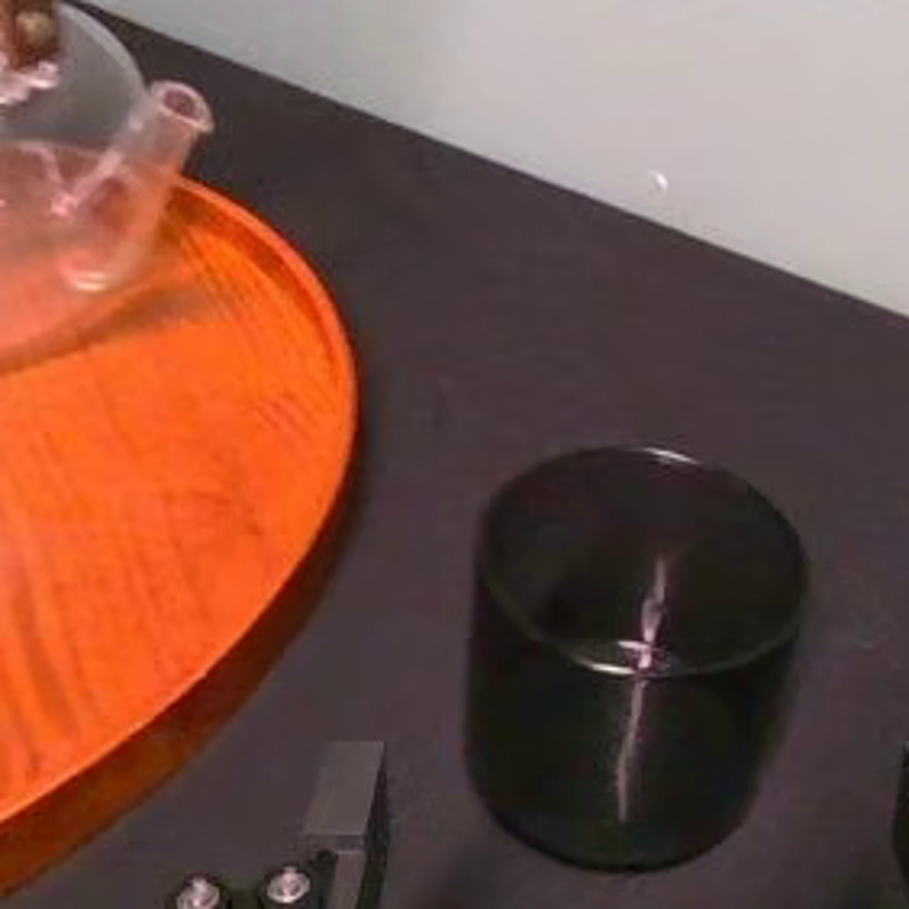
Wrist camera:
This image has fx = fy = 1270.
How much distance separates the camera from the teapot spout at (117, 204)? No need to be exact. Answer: 34 cm
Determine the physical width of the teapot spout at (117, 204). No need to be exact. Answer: 2 cm
